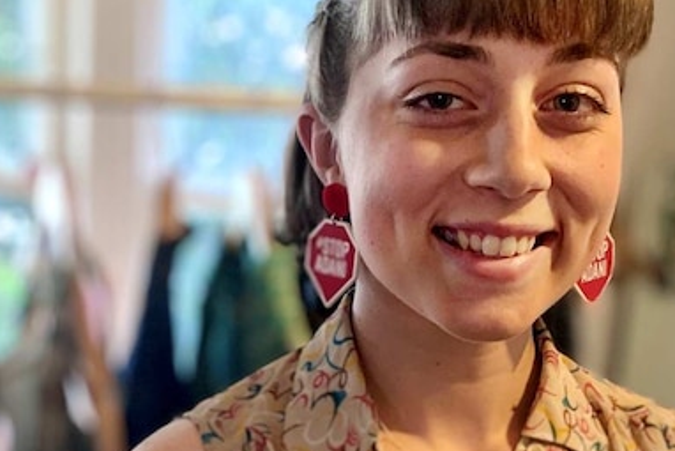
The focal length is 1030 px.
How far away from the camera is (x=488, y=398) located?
46cm

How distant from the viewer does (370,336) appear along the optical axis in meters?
0.47

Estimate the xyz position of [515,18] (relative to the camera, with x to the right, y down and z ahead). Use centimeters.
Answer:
(7, -8, 40)

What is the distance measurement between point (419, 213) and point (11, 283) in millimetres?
1252

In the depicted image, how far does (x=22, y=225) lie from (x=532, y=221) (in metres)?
1.05

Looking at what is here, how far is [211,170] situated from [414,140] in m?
0.91

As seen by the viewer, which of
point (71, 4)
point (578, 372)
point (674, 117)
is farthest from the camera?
point (71, 4)

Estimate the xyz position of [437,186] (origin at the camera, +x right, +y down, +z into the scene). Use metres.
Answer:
(0.04, -0.01, 0.40)

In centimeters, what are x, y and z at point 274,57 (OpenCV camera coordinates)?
(-5, -13, 85)

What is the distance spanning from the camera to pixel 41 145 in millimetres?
1812

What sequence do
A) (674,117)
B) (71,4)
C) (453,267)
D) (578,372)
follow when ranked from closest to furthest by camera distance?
(453,267) < (578,372) < (674,117) < (71,4)

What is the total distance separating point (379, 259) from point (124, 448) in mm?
571

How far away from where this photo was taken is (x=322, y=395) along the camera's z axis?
474mm

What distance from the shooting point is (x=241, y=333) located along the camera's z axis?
3.02 ft

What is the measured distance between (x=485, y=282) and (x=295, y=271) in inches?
9.1

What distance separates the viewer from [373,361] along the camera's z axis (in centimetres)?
47

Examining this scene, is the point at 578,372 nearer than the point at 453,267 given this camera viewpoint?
No

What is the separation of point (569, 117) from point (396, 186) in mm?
72

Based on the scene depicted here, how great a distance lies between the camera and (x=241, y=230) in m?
1.05

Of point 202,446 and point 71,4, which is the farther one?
point 71,4

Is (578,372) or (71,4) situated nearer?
(578,372)

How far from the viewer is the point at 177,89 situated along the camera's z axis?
1054mm

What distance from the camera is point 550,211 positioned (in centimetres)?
40
